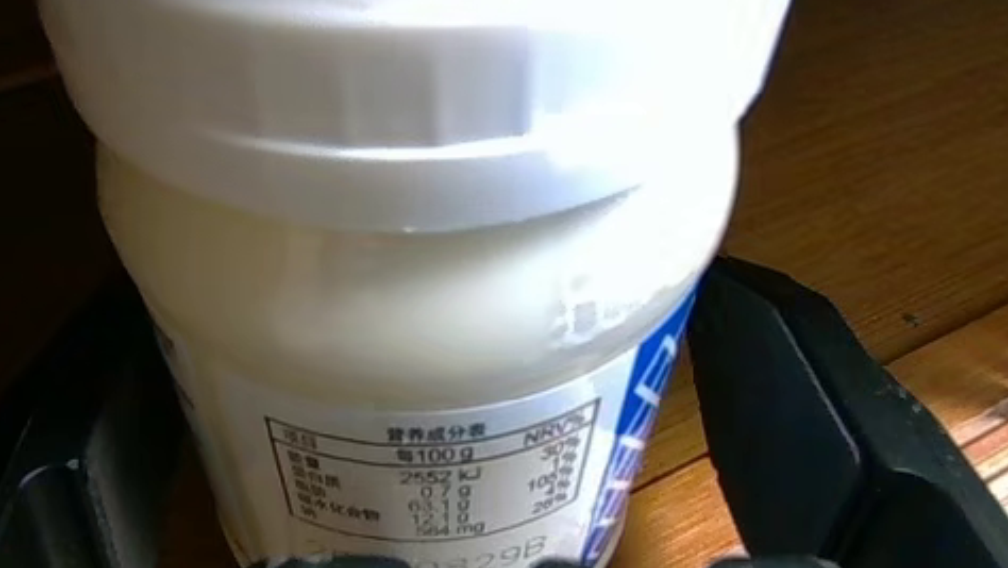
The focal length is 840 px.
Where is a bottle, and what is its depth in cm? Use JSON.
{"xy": [413, 5], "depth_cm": 4.9}
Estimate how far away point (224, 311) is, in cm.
6.2
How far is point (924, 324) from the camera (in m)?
0.136
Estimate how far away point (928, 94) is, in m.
0.171
